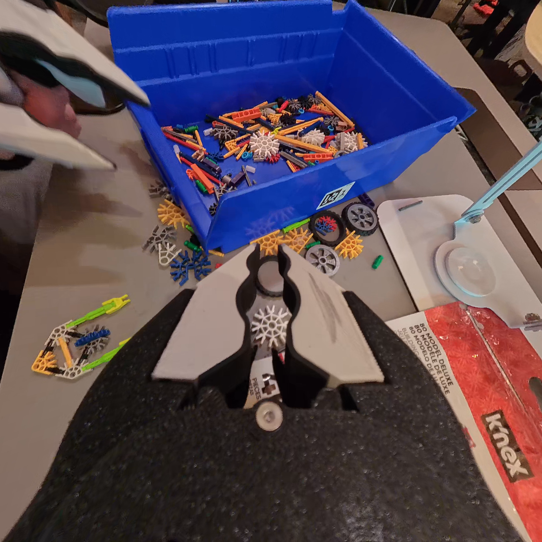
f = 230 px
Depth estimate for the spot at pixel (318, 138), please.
304 millimeters
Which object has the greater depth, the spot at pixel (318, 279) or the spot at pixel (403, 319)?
the spot at pixel (403, 319)
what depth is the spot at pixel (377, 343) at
73 millimeters
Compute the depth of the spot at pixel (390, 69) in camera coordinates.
270 millimeters
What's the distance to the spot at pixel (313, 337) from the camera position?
75 millimeters
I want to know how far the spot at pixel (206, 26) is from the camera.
232 millimeters
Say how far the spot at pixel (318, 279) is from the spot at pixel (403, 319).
180 millimeters
